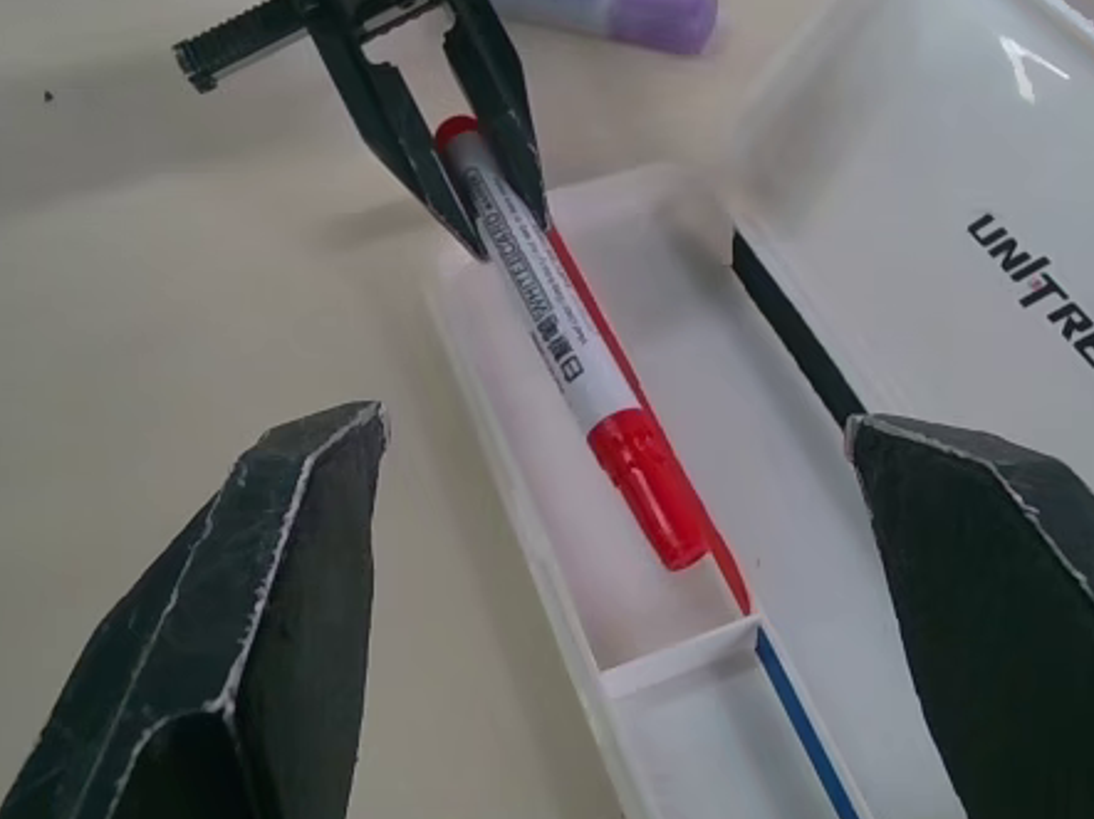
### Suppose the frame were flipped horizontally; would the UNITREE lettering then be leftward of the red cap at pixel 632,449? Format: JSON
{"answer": "yes"}

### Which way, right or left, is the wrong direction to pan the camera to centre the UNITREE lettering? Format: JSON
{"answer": "left"}

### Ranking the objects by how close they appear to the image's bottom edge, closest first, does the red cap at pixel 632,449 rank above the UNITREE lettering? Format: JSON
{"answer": "yes"}

